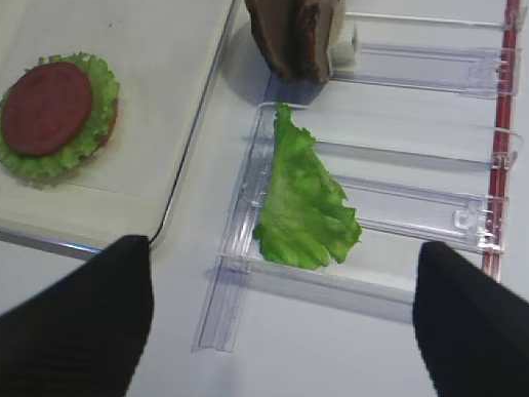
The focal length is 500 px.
Compute the depth of the meat patty at pixel (47,109) in camera coordinates. Report lengths in centimetres. Answer in a sentence. -> The distance from the camera to the meat patty at pixel (47,109) comes out to 41 centimetres.
narrower than 4 centimetres, the meat patty at pixel (47,109)? (yes/no) -> No
